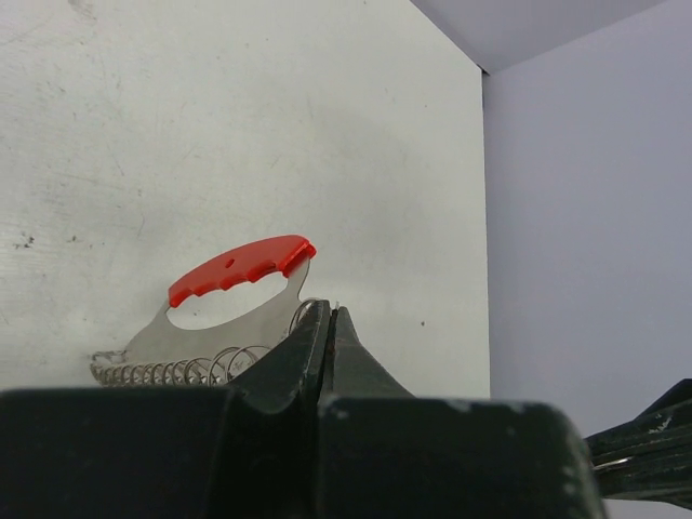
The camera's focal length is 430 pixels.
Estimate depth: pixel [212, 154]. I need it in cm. 36.4 cm or so.
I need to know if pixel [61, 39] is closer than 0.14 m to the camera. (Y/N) N
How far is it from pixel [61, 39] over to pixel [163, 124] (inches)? The distance is about 3.2 in.
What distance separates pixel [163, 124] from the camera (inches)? Around 13.2 in.
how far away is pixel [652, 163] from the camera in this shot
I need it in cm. It's roughly 61.9 cm from the lens.
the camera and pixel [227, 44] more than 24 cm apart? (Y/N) Y
